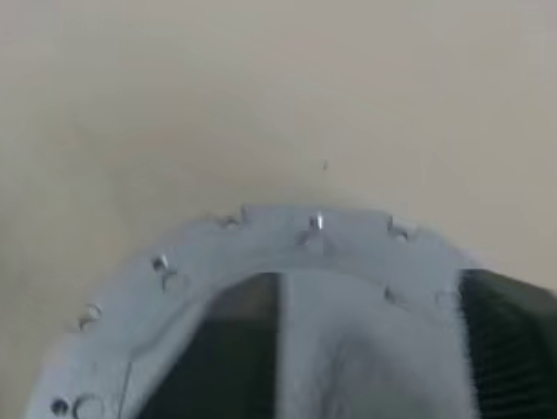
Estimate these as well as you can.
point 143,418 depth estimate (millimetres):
67
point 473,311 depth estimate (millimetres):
89
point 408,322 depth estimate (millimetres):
113
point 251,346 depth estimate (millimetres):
75
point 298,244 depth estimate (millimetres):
124
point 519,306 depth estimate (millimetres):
81
